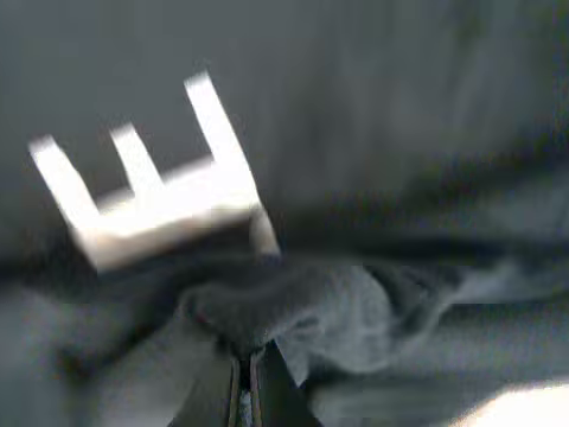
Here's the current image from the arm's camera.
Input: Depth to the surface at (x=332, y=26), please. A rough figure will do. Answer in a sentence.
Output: Its depth is about 16 cm.
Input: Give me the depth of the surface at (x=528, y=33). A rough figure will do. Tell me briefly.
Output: Depth: 17 cm.
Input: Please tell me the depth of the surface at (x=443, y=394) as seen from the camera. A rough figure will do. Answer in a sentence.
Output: The camera is 18 cm from the surface at (x=443, y=394).
